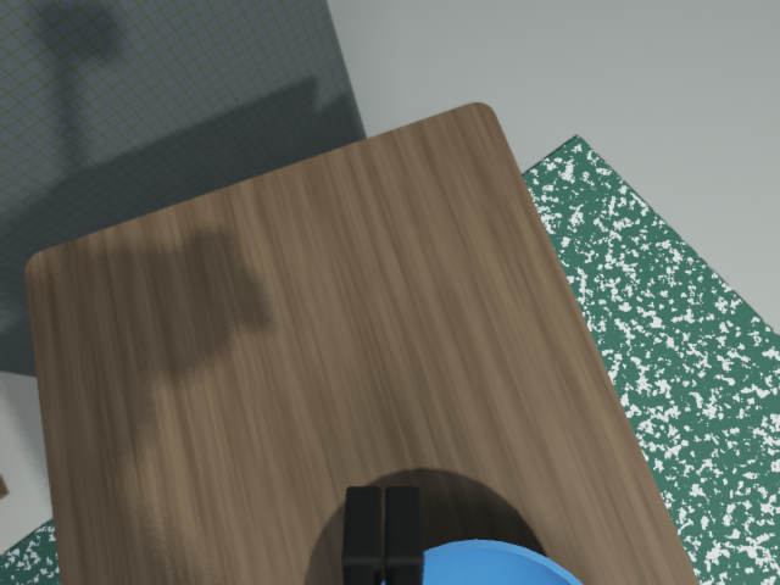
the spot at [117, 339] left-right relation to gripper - Left.
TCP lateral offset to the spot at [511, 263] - 6.5 centimeters to the right.
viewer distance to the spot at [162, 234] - 31.4 centimeters.
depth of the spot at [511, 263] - 28.5 centimeters.
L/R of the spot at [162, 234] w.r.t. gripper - Left.
